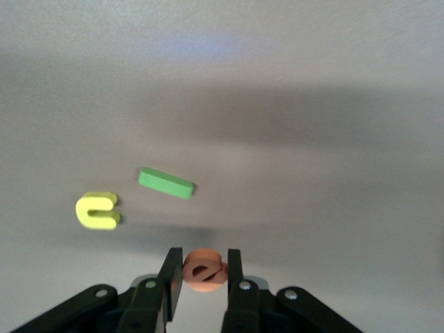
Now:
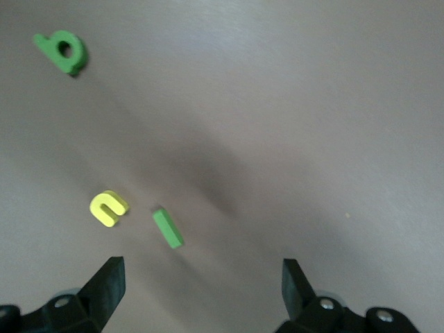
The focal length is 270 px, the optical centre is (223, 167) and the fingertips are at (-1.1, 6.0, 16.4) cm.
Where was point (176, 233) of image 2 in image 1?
[177, 181]
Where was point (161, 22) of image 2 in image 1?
out of view
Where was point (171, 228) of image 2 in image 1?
[168, 180]
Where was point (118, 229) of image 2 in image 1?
[127, 224]
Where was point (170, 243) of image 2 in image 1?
[180, 195]
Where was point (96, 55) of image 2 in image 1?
out of view
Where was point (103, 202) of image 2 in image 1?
[87, 208]
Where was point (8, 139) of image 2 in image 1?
out of view
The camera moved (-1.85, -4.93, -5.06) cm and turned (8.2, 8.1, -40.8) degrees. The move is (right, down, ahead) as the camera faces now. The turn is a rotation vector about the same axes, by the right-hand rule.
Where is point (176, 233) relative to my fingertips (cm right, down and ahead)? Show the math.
Match in image 1: (177, 181)
Lens distortion: small
With the camera's turn undone = (177, 181) rotated by (-8.2, -8.1, 40.8) degrees = (128, 170)
Parallax in y = 170 - 233 = -63 px
Pixels from centre = 170 - 167 = 3 px
Depth = (focal length * move down - pixels from centre * move ahead) / parallax = (270 * (-4.93) - 3 * (-5.06)) / (-63) = (-1331.1 - (-15.18)) / (-63) = -1315.92 / (-63) = 20.9 cm
Right of the camera = (x - centre x) * depth / focal length = (176 - 223) * 20.9 / 270 = -3.6 cm
Down from the camera = (y - centre y) * depth / focal length = (233 - 167) * 20.9 / 270 = 5.1 cm
From the fingertips = (right, down, depth) - fingertips = (-3.6, 5.1, 20.9) - (-1.1, 6.0, 16.4) = (-2.5, -0.9, 4.5) cm
Between the fingers? no
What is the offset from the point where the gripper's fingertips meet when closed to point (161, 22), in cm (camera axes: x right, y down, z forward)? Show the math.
Match in image 1: out of view, so can't triangulate
Depth: about 17.8 cm
Right of the camera = (x - centre x) * depth / focal length = (161 - 223) * 17.8 / 270 = -4.1 cm
Down from the camera = (y - centre y) * depth / focal length = (22 - 167) * 17.8 / 270 = -9.6 cm
From the fingertips = (right, down, depth) - fingertips = (-4.1, -9.6, 17.8) - (-1.1, 6.0, 16.4) = (-3.0, -15.6, 1.4) cm
Between the fingers? no
